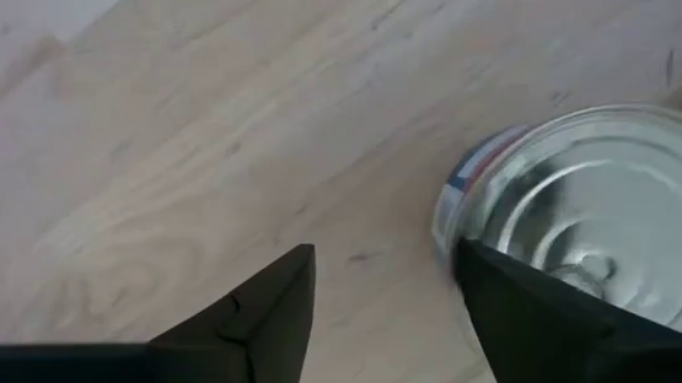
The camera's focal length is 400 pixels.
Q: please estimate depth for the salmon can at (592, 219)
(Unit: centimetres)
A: 10.8 cm
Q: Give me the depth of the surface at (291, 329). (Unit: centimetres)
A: 8.1 cm
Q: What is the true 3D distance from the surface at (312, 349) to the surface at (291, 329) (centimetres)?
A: 8.7 cm
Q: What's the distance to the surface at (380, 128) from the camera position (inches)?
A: 5.7 in
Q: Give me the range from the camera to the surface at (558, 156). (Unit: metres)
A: 0.104 m
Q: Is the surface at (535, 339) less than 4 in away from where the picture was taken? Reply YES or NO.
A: YES
